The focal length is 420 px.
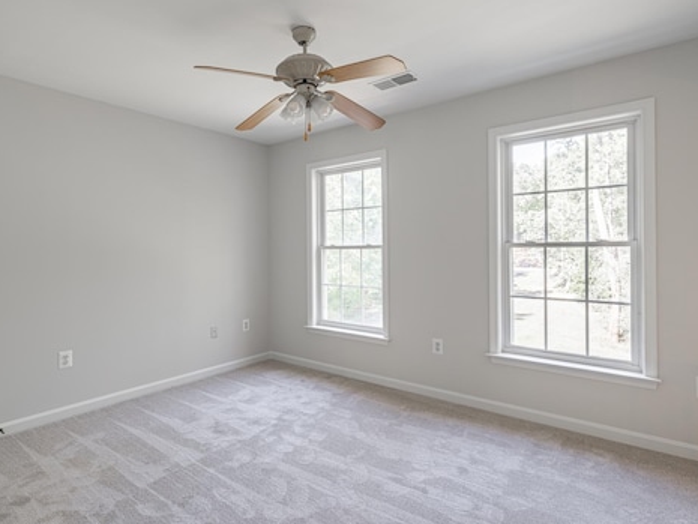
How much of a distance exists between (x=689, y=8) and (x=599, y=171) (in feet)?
3.33

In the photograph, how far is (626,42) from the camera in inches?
103

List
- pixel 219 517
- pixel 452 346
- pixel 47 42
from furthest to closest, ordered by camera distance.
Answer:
pixel 452 346 → pixel 47 42 → pixel 219 517

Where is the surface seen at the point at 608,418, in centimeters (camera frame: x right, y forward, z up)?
(172, 292, -104)

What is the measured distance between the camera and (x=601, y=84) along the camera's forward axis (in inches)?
114

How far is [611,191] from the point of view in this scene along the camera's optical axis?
2.96m

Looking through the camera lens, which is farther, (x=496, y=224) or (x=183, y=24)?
(x=496, y=224)

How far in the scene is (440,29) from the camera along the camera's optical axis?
2411mm

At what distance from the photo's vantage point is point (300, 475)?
2.41 m

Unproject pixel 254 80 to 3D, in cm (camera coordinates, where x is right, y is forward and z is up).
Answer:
(-69, 298, 131)

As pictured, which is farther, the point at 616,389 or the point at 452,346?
the point at 452,346

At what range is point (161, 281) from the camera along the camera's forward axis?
3.81 m

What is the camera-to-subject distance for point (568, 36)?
254 centimetres

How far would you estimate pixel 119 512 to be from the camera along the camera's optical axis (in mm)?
2036

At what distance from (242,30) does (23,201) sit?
6.73 ft

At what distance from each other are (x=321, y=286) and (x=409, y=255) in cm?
119

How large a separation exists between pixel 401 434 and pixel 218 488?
1273 millimetres

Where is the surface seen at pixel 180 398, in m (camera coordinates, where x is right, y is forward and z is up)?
(-1.45, 3.56, -1.18)

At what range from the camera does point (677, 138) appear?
266 centimetres

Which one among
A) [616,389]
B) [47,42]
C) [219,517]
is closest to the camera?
[219,517]

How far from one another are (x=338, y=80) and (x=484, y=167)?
65.3 inches

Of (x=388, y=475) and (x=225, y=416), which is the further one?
(x=225, y=416)

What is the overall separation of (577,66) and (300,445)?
3161mm
